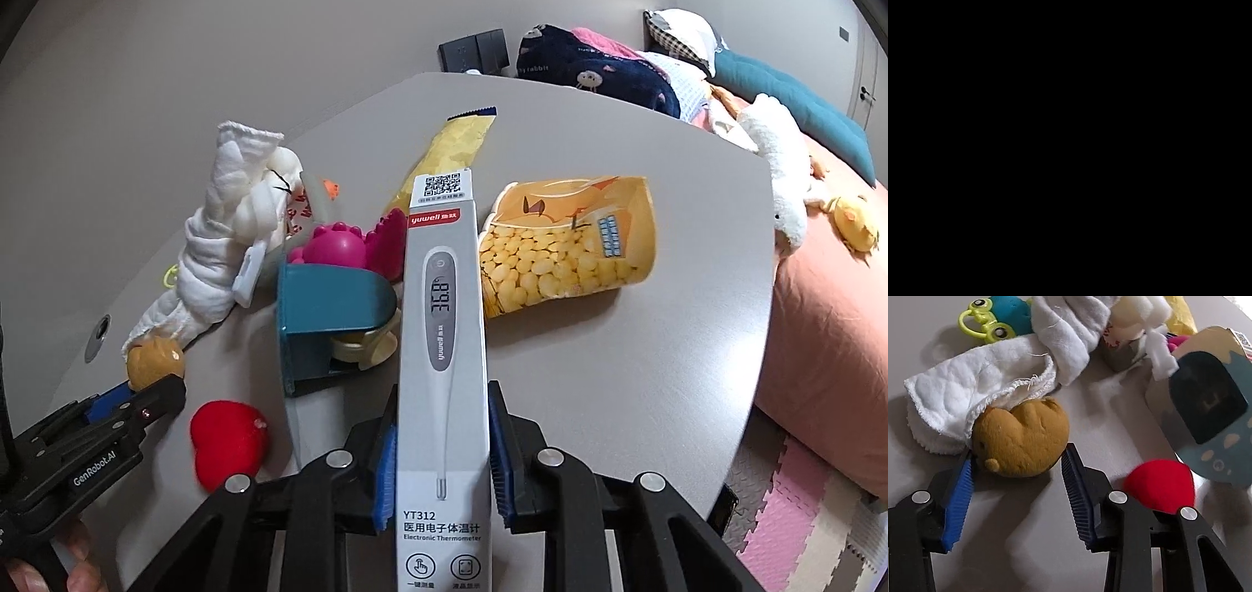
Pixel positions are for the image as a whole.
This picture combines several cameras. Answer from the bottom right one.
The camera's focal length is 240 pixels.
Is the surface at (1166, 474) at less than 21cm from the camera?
yes

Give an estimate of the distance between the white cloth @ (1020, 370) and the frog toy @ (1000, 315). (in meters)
0.050m

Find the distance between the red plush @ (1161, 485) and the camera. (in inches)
Roughly 5.0in.

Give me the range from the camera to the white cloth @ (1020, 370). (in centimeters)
Maybe 12.8cm.

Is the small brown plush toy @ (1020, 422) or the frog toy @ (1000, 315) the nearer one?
The small brown plush toy sits closer.

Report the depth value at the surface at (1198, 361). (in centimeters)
That's 14.1cm.

